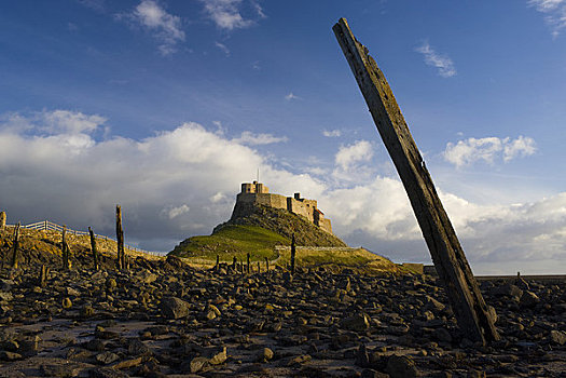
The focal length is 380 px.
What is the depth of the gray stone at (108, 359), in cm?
476.2
